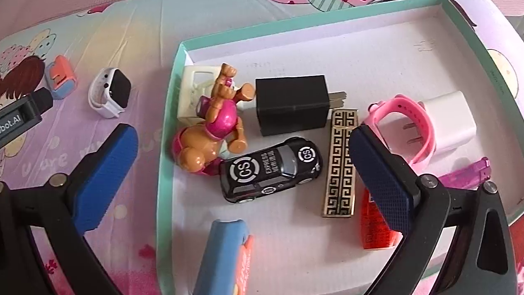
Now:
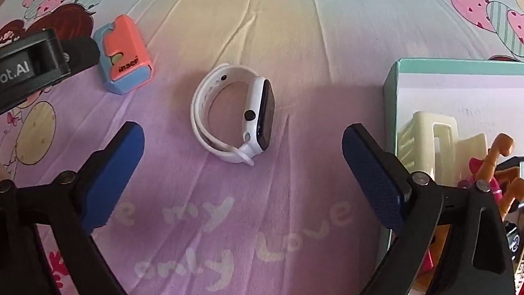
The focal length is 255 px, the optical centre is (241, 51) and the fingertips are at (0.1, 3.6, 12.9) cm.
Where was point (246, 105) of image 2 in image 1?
[106, 83]
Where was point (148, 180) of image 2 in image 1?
[73, 138]
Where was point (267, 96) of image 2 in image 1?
[116, 76]
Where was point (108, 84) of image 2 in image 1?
[52, 93]
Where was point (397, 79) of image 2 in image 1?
[183, 55]
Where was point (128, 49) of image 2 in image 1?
[61, 72]
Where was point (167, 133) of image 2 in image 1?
[81, 111]
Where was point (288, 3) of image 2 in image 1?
[145, 28]
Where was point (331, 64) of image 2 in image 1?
[162, 58]
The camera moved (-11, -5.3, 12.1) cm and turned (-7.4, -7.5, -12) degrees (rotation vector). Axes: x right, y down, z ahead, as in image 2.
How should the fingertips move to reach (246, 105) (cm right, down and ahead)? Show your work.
Match in image 1: (106, 83)
Lens distortion: too large to triangulate
Estimated depth ≈ 13.0 cm
Right of the camera = (x - centre x) * depth / focal length = (246 - 241) * 13.0 / 255 = 0.3 cm
Down from the camera = (y - centre y) * depth / focal length = (105 - 51) * 13.0 / 255 = 2.8 cm
From the fingertips = (right, down, depth) - fingertips = (0.3, 2.8, 13.0) - (0.1, 3.6, 12.9) = (0.2, -0.8, 0.1) cm
Between the fingers? yes
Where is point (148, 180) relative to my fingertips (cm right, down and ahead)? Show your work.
Match in image 1: (73, 138)
Lens distortion: noticeable, but triangulation still works here
Without the rotation = (73, 138) rotated by (7.4, 7.5, 12) degrees = (111, 68)
Parallax in y = 68 - 180 = -112 px
Pixels from centre = 68 - 51 = 17 px
Depth = (focal length * move down - pixels from centre * move ahead) / parallax = (255 * (-5.3) - 17 * 12.1) / (-112) = (-1351.5 - 205.7) / (-112) = -1557.2 / (-112) = 13.9 cm
Right of the camera ≈ -5.9 cm
Down from the camera ≈ 8.1 cm
From the fingertips = (right, down, depth) - fingertips = (-5.9, 8.1, 13.9) - (0.1, 3.6, 12.9) = (-6.0, 4.5, 1.0) cm
Between the fingers? no
